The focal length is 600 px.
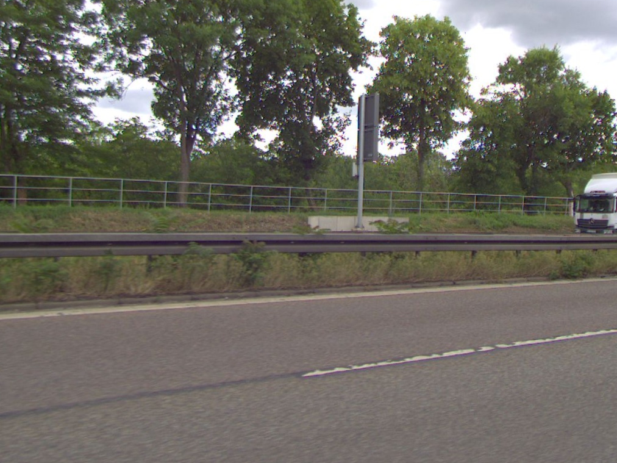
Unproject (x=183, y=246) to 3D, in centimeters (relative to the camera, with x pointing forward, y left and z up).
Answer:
(903, 187, -22)

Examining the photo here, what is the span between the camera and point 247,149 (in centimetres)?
3740

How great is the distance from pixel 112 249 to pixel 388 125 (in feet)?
112

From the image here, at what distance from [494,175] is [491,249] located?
33768 mm

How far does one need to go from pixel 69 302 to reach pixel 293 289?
3.25m

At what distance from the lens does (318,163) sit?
37288mm

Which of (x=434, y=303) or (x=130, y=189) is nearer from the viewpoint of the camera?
(x=434, y=303)

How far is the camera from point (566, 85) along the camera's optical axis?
4171 centimetres

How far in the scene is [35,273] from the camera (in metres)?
7.94

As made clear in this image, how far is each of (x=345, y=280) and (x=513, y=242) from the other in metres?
4.60

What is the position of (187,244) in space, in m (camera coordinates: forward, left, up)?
(9.06, 1.82, -0.19)

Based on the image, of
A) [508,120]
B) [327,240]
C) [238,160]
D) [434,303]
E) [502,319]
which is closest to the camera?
[502,319]

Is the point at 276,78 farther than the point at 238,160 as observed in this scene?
Yes

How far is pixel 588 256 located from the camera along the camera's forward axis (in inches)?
526

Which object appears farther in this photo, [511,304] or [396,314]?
[511,304]

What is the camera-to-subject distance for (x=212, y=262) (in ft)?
30.3

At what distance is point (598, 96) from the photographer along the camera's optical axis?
4341cm

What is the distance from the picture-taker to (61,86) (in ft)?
101

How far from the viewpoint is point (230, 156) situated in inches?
1331

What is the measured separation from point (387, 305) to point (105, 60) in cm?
2741

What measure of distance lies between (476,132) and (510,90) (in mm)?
5331

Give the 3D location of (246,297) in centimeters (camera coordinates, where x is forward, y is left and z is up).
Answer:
(886, 91, -92)

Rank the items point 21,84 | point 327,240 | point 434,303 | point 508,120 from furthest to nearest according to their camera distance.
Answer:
point 508,120
point 21,84
point 327,240
point 434,303
